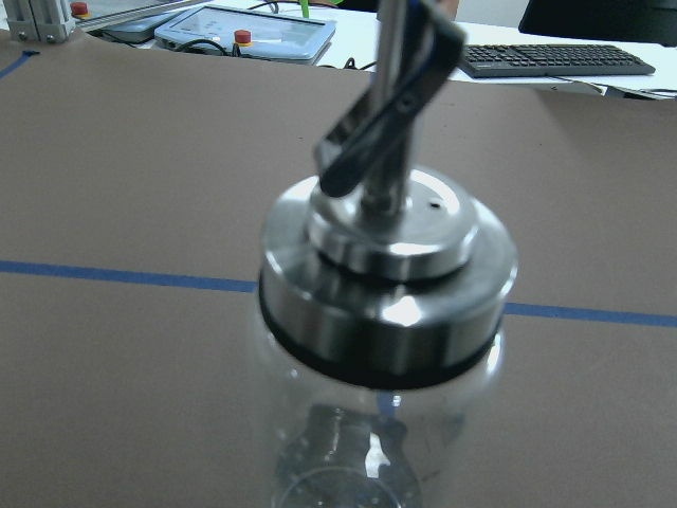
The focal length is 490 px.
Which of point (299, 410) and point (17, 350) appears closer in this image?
point (299, 410)

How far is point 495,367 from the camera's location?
284mm

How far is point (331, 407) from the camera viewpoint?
0.125 metres

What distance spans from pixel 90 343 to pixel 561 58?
105.1 centimetres

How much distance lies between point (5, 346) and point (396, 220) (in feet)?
0.842

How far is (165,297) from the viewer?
11.83 inches

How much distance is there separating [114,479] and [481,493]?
0.166 m

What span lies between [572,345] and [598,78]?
884 millimetres

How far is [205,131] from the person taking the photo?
1.526 feet

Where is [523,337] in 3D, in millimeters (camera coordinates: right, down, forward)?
(114, 53, 304)

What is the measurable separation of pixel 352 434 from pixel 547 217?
334mm

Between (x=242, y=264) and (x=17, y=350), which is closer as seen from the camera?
(x=17, y=350)

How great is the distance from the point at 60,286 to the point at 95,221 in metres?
0.066

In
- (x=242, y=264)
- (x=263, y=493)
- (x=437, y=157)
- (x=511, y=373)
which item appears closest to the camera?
(x=263, y=493)

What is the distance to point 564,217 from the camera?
411 millimetres

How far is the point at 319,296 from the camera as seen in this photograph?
9.9cm

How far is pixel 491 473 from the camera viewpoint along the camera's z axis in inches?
9.24

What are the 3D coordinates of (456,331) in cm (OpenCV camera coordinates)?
(2.4, 1.6, 9.9)

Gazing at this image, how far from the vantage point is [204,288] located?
0.310 m

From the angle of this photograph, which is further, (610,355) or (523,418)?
(610,355)

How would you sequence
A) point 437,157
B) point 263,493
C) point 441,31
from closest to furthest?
point 441,31
point 263,493
point 437,157

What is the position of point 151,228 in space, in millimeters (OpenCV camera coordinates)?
(-134, -17, 349)

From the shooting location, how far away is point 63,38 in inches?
22.73
